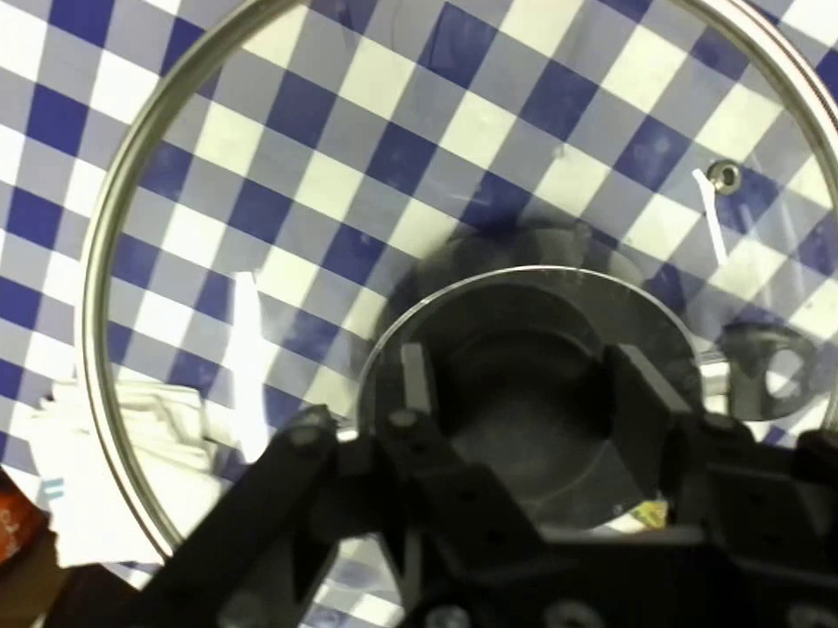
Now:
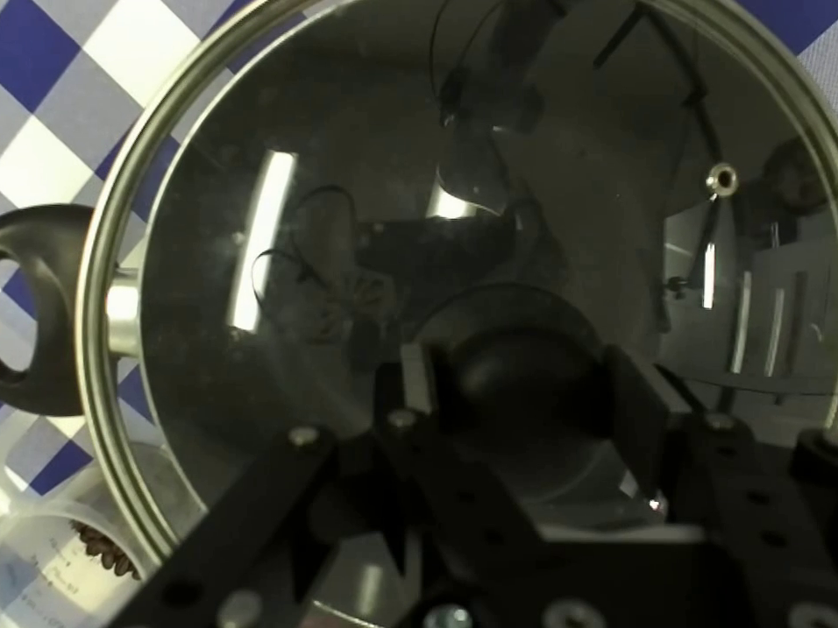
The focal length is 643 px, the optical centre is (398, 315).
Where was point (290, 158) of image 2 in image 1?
hidden
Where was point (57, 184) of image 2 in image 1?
[262, 357]
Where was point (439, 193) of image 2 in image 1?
hidden
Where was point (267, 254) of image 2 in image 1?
hidden
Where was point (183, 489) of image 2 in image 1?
hidden
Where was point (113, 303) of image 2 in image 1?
hidden
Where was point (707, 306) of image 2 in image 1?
hidden
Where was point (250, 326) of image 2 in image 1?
hidden
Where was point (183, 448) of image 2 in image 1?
hidden
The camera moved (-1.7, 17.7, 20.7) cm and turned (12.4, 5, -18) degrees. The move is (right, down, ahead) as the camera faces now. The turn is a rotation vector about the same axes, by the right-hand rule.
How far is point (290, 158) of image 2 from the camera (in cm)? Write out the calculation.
Same point in image 1: hidden, so can't triangulate
Estimated depth ≈ 19.8 cm
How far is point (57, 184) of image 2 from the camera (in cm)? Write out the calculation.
Same point in image 1: (262, 357)
Lens distortion: small
Corrected for the turn = (262, 357) rotated by (-12.4, -5, 18) degrees = (168, 445)
Disparity in y = 445 - 184 = 261 px
Pixels from centre = 445 - 315 = 130 px
Depth = (focal length * move down - pixels from centre * move ahead) / disparity = (643 * 17.7 - 130 * 20.7) / 261 = (11381.1 - 2691) / 261 = 8690.1 / 261 = 33.3 cm
